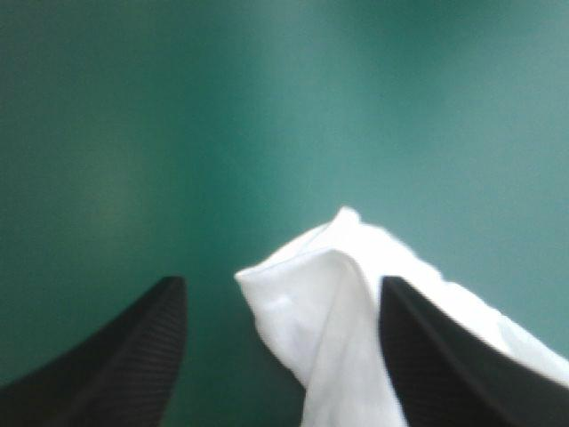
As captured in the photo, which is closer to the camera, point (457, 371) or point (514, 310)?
point (457, 371)

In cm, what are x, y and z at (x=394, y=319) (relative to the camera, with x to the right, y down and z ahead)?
(2.7, 3.1, 10.5)

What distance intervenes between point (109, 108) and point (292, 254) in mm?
131

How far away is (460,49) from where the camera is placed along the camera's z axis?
0.246m

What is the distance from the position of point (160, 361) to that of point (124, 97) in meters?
0.183

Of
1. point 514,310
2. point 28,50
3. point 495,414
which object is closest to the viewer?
point 495,414

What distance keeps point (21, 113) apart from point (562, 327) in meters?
0.284

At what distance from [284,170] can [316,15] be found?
0.105 metres

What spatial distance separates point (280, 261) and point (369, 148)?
7.4cm

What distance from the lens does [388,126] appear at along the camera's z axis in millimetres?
227

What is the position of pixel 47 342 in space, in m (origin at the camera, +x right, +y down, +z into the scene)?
(-0.101, 0.066, 0.193)

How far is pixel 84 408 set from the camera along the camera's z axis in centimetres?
6.3

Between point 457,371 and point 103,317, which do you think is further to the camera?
point 103,317

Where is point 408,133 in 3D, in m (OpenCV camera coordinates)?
(0.065, -0.030, 0.225)

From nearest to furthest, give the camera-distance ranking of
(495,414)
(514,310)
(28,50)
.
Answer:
(495,414) < (514,310) < (28,50)

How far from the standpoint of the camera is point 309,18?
263 millimetres

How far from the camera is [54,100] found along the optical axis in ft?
0.812

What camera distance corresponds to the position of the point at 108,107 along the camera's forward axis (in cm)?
24.4

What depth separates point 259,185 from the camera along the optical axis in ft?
0.716

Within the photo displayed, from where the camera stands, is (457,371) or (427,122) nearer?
(457,371)

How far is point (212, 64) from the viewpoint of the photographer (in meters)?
0.253

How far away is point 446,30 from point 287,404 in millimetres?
213

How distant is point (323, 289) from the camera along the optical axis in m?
0.193
